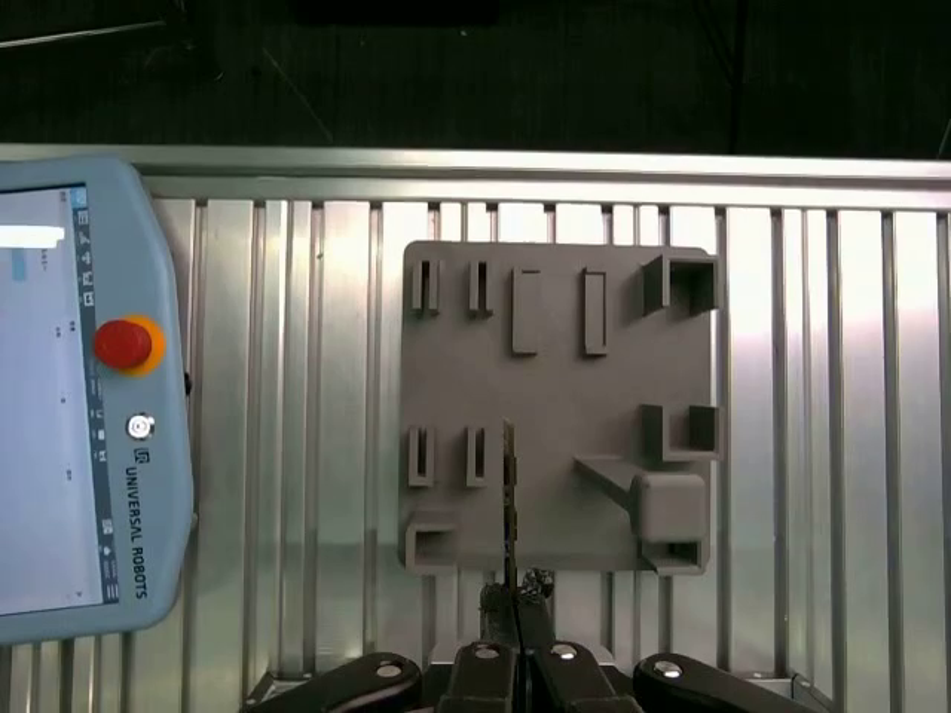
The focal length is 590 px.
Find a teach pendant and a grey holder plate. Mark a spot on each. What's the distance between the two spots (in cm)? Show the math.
Teach pendant: pixel (75, 401), depth ≈ 35.8 cm
Grey holder plate: pixel (565, 446), depth ≈ 39.0 cm
Offset in the image plane ≈ 30.8 cm
Depth offset = 39.0 - 35.8 = 3.2 cm
Distance = √(offset in the image plane² + depth offset²) = √(30.8² + 3.2²) = 31.0 cm
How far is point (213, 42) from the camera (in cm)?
119.8
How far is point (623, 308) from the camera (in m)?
0.39
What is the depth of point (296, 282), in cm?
39.5
